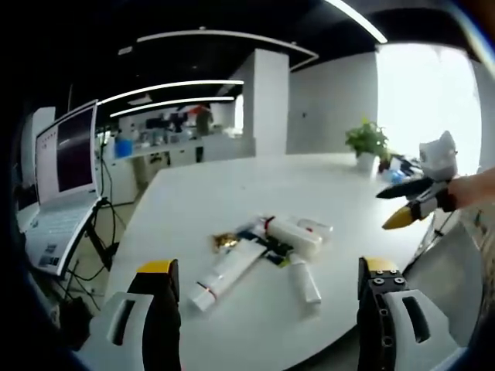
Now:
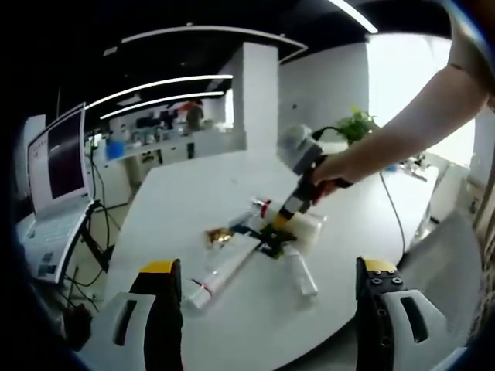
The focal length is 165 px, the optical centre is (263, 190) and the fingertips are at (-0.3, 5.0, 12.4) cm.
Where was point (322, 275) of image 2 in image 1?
[327, 283]
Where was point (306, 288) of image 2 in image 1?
[310, 296]
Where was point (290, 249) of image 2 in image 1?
[296, 257]
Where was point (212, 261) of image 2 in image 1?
[218, 265]
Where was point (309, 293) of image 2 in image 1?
[313, 301]
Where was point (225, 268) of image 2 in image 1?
[231, 273]
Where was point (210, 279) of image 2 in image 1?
[216, 283]
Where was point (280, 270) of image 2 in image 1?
[285, 278]
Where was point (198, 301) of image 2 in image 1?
[202, 304]
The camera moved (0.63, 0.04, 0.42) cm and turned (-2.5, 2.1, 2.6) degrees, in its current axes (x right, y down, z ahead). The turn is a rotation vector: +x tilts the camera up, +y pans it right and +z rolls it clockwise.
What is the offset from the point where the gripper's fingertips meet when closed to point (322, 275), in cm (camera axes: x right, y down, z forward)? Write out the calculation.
In image 1: (327, 283)
Lens distortion: too large to triangulate
Estimated depth ≈ 24.7 cm
Right of the camera ≈ 10.5 cm
Down from the camera ≈ 14.9 cm
From the fingertips = (right, down, depth) - fingertips = (10.5, 14.9, 24.7) - (-0.3, 5.0, 12.4) = (10.8, 9.9, 12.3) cm
Between the fingers? no
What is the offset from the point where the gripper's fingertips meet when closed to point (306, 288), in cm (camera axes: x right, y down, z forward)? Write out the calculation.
In image 1: (310, 296)
Lens distortion: too large to triangulate
Estimated depth ≈ 20.4 cm
Right of the camera ≈ 6.4 cm
Down from the camera ≈ 14.4 cm
From the fingertips = (right, down, depth) - fingertips = (6.4, 14.4, 20.4) - (-0.3, 5.0, 12.4) = (6.7, 9.4, 8.0) cm
Between the fingers? no
